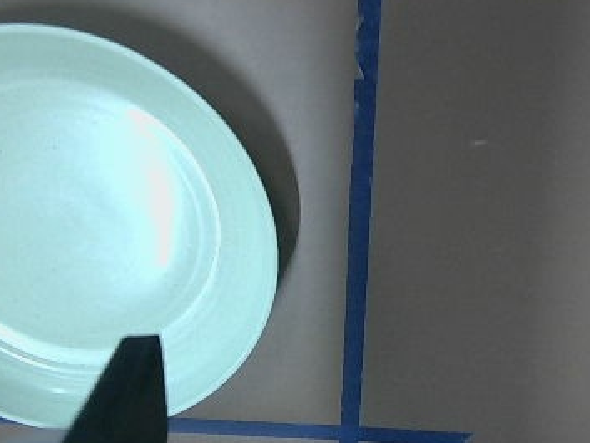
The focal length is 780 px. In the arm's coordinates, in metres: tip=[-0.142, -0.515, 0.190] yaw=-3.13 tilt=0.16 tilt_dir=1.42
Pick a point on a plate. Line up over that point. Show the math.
Plate: at (44, 201)
Where the gripper would land: (386, 97)
Offset right in the image ≈ -0.156 m
Offset up in the image ≈ -0.046 m
Image right, in the arm's axes = (cos(yaw), sin(yaw)) = (cos(-3.13), sin(-3.13)) = (-1.000, -0.012)
Image up, in the arm's axes = (-sin(yaw), cos(yaw)) = (0.012, -1.000)
Move = offset right · image right + offset up · image up = -0.156 · (-1.000, -0.012) + (-0.046) · (0.012, -1.000) = (0.155, 0.048) m
Target = tip + move = (-0.142, -0.515) + (0.155, 0.048) = (0.013, -0.467) m
Distance to move = √(0.155² + 0.048²) = 0.162 m
Lined up before the move (within 0.02 m)? 0.162 ≥ 0.02, so no
